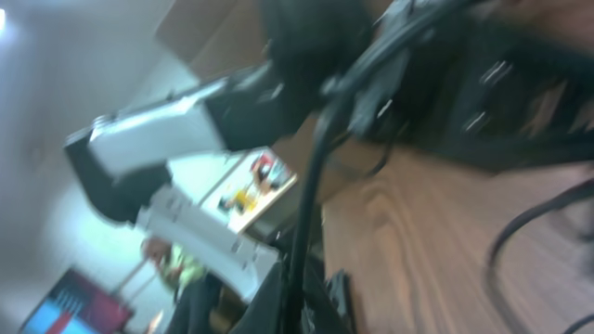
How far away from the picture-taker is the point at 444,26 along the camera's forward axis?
0.408ft

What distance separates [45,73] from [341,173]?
262.9 centimetres

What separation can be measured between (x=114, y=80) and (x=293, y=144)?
2086mm

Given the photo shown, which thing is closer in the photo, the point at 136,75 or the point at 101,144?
the point at 101,144

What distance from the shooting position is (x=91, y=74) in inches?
91.66

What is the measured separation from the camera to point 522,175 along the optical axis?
43.1 centimetres

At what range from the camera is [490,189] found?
460mm

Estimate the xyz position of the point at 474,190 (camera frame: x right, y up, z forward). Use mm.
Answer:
(293, -39, 484)

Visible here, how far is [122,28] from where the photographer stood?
2222 mm

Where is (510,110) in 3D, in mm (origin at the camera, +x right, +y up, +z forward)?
(87, 22, 119)

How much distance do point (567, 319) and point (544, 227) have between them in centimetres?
11.2

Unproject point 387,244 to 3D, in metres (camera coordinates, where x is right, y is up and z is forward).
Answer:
(0.174, -0.145, 0.559)

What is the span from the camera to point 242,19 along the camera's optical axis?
2.845 feet

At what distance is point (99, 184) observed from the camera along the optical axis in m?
0.343

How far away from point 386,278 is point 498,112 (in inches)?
17.08

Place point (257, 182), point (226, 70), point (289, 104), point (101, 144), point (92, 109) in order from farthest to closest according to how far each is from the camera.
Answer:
point (92, 109) → point (257, 182) → point (226, 70) → point (101, 144) → point (289, 104)

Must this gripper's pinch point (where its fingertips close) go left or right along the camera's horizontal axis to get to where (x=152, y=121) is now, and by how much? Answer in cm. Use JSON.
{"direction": "left", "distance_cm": 13.3}

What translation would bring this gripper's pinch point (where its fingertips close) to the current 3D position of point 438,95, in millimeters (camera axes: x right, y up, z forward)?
(64, 67, 38)

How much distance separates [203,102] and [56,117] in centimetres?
290.1

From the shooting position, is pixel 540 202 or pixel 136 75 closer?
pixel 540 202

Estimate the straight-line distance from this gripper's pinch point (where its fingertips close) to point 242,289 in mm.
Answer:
329

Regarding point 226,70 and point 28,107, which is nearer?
point 226,70

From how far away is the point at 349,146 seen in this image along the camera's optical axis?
90.7cm

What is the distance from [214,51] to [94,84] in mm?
1990

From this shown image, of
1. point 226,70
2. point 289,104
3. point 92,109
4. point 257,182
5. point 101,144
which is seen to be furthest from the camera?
point 92,109

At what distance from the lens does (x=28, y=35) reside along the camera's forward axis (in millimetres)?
2261

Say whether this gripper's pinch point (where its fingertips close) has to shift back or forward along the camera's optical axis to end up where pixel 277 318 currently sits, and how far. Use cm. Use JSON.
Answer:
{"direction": "back", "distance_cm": 3.4}
